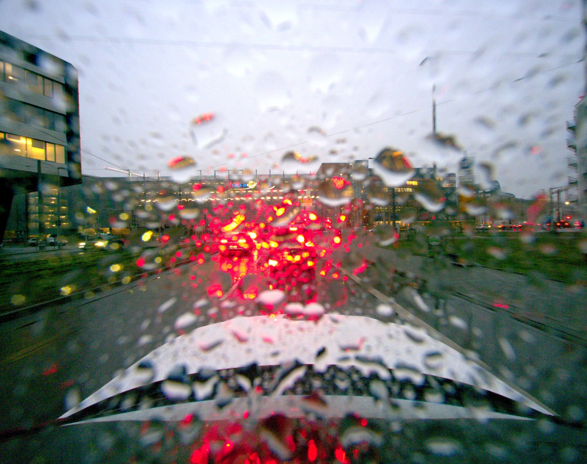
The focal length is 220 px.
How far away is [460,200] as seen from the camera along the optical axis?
7.69 meters

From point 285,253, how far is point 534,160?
8311mm

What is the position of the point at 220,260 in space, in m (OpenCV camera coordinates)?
(-4.89, 1.86, 13.87)

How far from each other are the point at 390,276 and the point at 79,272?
11.2m

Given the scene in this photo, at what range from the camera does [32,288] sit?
5756 mm

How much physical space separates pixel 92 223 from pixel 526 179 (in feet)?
142

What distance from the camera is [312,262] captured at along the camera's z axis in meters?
8.32

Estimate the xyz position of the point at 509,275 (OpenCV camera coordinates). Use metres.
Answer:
(6.32, 1.32, 6.56)

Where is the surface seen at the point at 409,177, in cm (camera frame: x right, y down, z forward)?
(431, -201, 845)

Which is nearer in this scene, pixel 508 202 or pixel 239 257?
pixel 508 202

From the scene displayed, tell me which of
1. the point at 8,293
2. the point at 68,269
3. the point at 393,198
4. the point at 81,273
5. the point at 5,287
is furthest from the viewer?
the point at 393,198

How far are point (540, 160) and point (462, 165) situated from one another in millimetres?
1906

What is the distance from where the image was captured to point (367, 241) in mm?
21174

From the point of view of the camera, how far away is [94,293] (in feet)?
18.4

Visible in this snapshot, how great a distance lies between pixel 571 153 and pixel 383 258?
6652 millimetres

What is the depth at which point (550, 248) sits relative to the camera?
10837mm

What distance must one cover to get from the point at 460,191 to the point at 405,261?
335 cm

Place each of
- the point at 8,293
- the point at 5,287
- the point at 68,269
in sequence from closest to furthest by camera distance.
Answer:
the point at 8,293
the point at 5,287
the point at 68,269

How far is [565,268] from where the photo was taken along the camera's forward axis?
6835 mm

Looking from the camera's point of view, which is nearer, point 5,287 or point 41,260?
point 5,287

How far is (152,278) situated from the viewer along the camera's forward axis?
762 centimetres

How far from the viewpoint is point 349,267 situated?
905 cm

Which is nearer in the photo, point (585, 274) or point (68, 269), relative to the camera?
point (585, 274)
